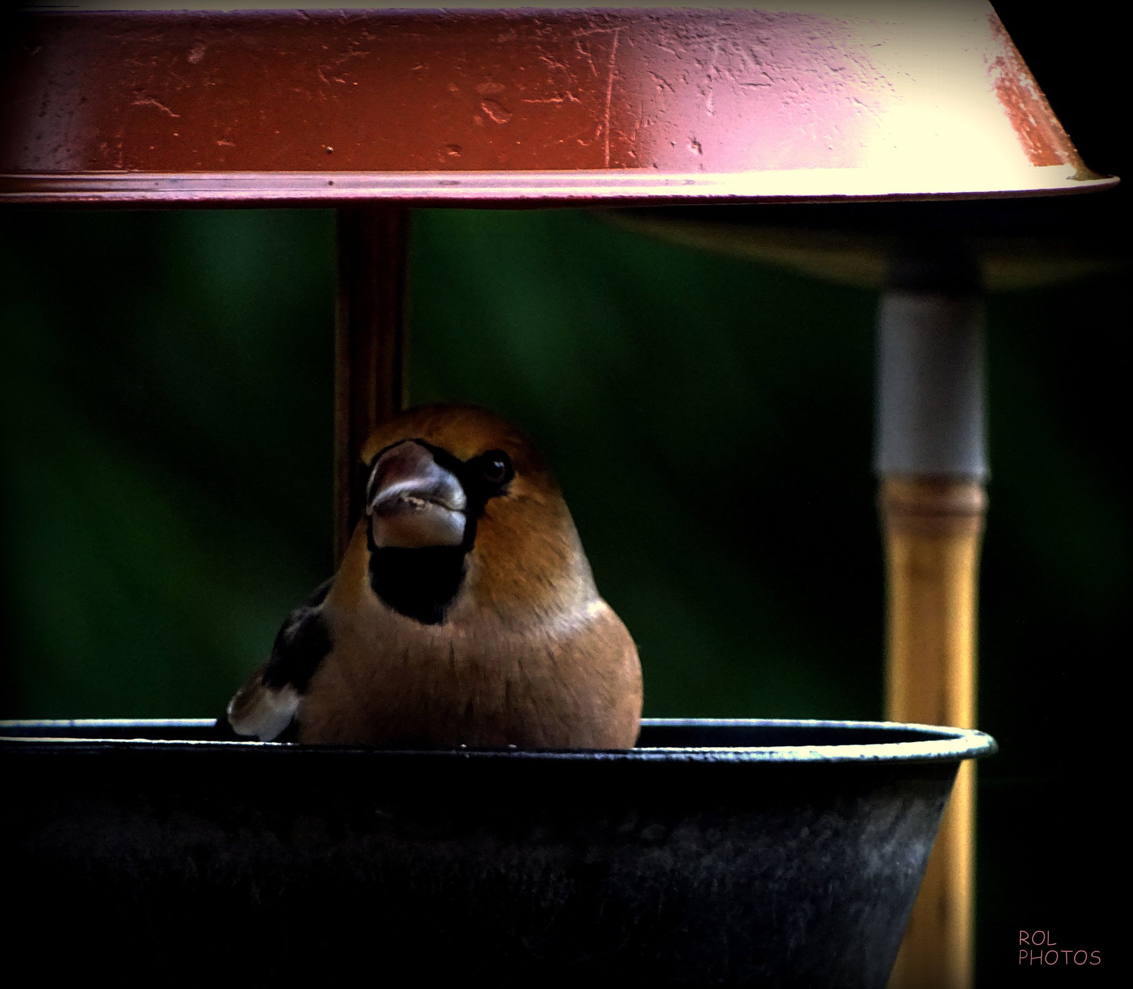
Q: Which is the more distant of the bird and the bamboo pole at (933,563)?
A: The bamboo pole
Q: i need the depth for the vertical wooden support at (365,345)
A: 506 mm
Q: Check: pixel (661,108) nearer than 500 mm to camera? Reply YES or NO.
A: YES
Q: I'd like the distance from the camera to pixel (861,122).
A: 419 mm
Q: How long would a straight line from the vertical wooden support at (365,345) to pixel (861,122) be?
A: 132 mm
Q: How far from the camera would you say pixel (255,761) is?
A: 413 mm
Q: Tell me the distance between the camera and pixel (551,24).
A: 424 mm
